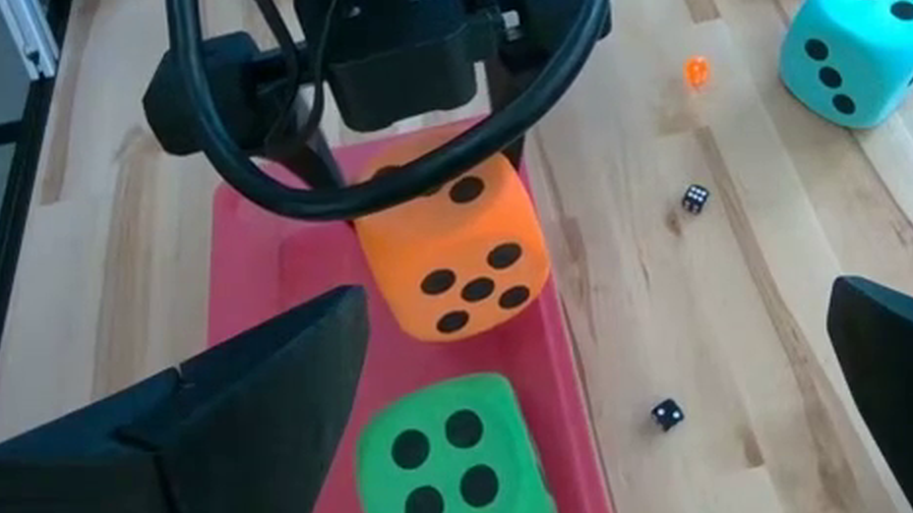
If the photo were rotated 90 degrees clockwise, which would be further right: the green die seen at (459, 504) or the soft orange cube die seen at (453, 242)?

The soft orange cube die.

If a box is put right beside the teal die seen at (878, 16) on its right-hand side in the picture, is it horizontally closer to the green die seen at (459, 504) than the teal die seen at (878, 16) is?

No.

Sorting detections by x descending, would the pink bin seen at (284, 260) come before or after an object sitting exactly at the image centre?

After.

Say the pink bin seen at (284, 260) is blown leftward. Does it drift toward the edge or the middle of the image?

The edge.

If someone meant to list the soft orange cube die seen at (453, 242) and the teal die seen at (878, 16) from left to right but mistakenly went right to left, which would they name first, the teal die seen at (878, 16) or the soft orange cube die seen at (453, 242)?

The teal die.

